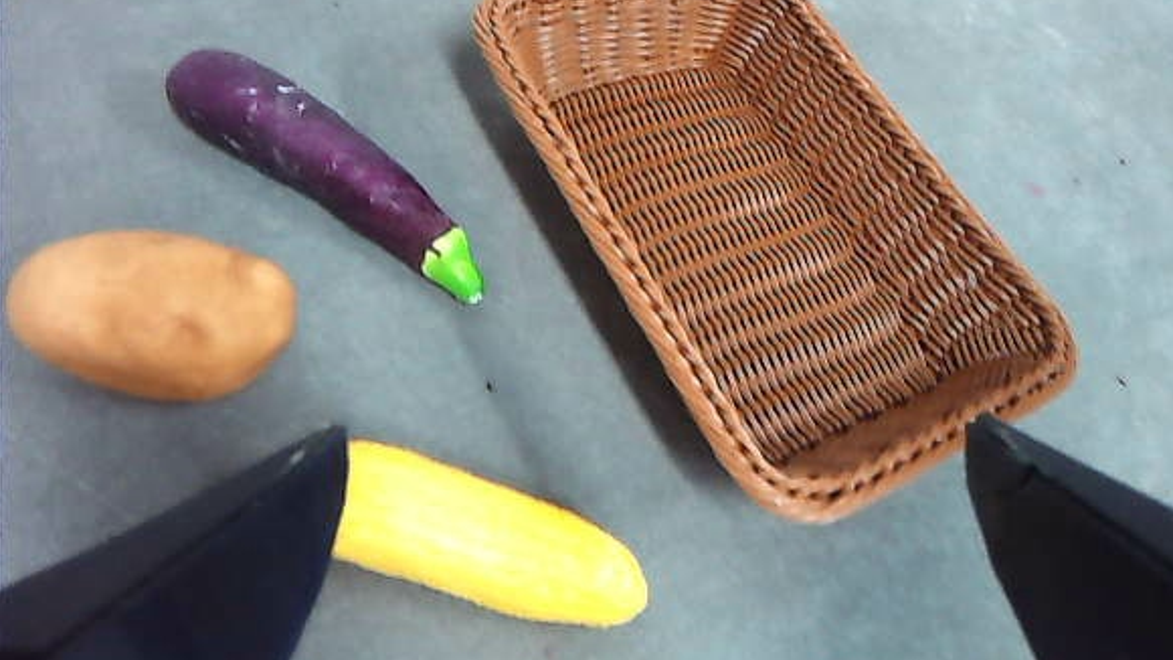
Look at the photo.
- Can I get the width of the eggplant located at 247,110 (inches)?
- That'd be about 1.4 inches.
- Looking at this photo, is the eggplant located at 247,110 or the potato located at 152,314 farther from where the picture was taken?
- The eggplant is the farther one.
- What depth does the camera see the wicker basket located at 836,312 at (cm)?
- Depth: 46.7 centimeters.
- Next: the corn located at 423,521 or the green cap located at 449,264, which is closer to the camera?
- The corn, I think.
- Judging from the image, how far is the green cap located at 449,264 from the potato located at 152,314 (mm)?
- Best guess: 122 millimeters.
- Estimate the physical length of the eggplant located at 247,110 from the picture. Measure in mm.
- It comes to about 154 millimeters.
